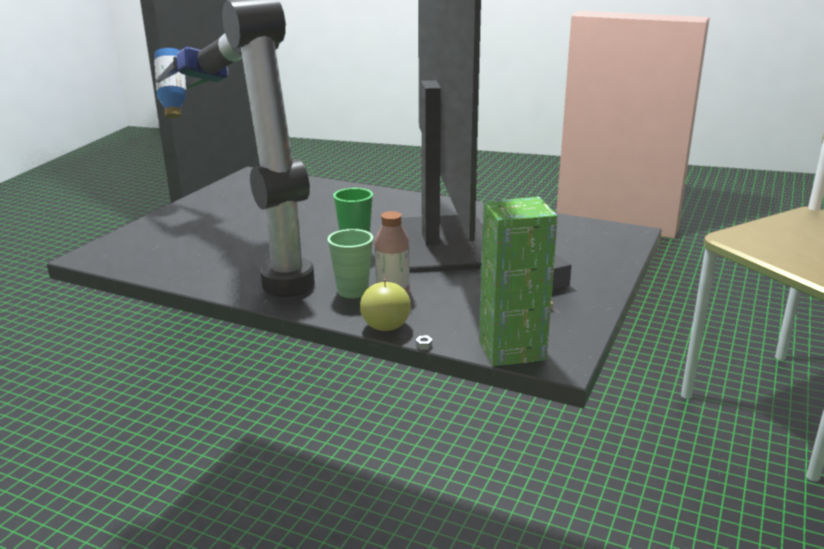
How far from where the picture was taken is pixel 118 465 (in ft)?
6.152

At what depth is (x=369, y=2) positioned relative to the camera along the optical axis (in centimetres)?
397.2

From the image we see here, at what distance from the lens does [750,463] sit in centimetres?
185.7

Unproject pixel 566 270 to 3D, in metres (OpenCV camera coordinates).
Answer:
(0.238, -0.006, 1.215)

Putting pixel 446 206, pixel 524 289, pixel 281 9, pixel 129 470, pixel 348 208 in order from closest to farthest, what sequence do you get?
pixel 524 289 < pixel 281 9 < pixel 348 208 < pixel 446 206 < pixel 129 470

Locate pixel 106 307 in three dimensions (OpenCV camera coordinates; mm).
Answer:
(-1010, 109, 2598)

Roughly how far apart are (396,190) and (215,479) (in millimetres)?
799

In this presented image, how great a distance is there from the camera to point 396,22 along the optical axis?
13.056 feet

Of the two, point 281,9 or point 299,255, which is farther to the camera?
point 299,255

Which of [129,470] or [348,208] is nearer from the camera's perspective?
[348,208]

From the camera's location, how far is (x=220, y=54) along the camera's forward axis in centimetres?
137.0

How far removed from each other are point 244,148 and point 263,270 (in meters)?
2.137

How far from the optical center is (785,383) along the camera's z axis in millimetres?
2160

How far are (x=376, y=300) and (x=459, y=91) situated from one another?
0.308m

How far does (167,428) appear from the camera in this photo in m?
2.003

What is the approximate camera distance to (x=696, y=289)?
2.672m

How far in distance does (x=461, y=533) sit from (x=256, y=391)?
75.2 centimetres
